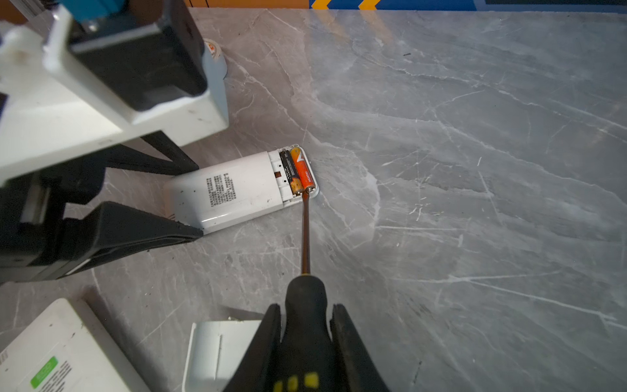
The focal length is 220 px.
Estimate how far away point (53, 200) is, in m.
0.10
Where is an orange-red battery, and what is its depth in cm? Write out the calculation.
Position in the image: (297, 154)
Edges: (294, 148), (310, 190)
Apparent size = sqrt((310 - 294)^2 + (190 - 148)^2) = 45 px
Actual size ≈ 4.0 cm
Distance = focal length * actual size / apparent size = 220 * 4.0 / 45 = 19.6 cm
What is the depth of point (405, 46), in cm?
31.6
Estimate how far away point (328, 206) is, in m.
0.20
